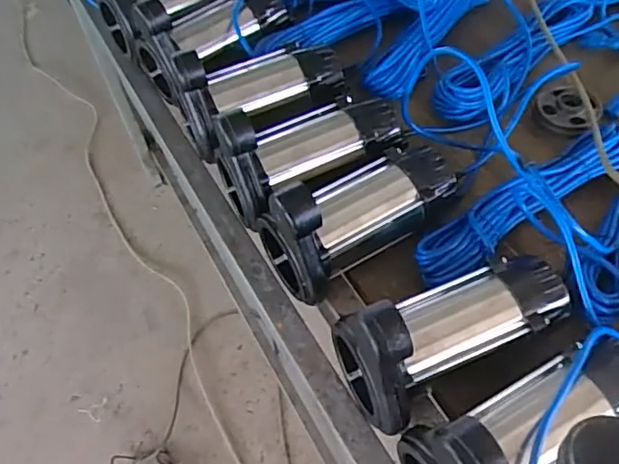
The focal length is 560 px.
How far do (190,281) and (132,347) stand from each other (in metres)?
0.250

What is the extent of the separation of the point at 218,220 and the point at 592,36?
0.667m

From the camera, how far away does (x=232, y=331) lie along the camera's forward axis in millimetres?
1562

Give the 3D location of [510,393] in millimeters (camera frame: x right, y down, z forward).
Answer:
(184, 148, 513)

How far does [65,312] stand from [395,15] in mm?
1307

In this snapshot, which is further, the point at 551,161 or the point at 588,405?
the point at 551,161

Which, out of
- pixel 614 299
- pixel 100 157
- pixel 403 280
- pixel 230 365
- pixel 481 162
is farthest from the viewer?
pixel 100 157

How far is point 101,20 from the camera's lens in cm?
102.0

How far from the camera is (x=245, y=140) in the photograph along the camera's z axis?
633 millimetres

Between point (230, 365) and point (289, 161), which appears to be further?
point (230, 365)

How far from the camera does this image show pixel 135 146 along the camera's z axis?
6.058ft

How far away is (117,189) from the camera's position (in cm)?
200.6

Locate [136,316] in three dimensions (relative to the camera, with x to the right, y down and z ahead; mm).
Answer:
(-490, 241, 1585)

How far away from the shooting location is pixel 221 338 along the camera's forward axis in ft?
5.117

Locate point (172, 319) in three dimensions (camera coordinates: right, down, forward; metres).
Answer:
(-0.388, 0.249, 1.589)

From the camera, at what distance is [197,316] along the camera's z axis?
5.230ft

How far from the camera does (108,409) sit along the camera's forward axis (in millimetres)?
1449

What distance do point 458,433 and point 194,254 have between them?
1.377 metres

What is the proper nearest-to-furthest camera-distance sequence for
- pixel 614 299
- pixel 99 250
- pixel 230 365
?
1. pixel 614 299
2. pixel 230 365
3. pixel 99 250

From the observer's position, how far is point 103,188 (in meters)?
2.000

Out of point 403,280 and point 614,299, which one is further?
point 403,280

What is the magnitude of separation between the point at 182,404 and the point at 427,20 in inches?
43.31

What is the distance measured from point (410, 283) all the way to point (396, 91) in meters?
0.334
